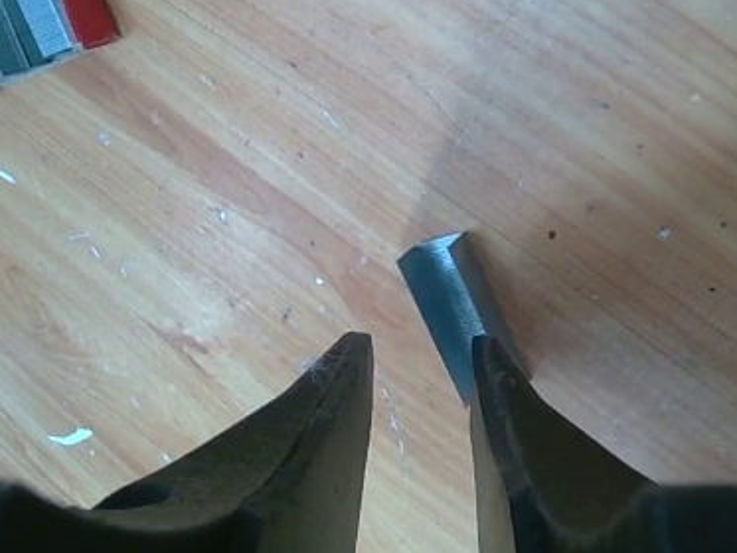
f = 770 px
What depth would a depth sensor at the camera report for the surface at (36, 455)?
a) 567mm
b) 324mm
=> b
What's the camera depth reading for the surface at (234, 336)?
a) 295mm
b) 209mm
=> b
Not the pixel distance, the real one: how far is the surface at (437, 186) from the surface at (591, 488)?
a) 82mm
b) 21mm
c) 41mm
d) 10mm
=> a
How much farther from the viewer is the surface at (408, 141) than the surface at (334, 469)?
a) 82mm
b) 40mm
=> b
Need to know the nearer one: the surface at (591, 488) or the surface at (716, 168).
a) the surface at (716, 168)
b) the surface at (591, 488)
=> b
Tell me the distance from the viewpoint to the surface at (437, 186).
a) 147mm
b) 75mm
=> a
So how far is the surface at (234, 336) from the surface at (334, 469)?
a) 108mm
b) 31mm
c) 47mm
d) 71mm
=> a
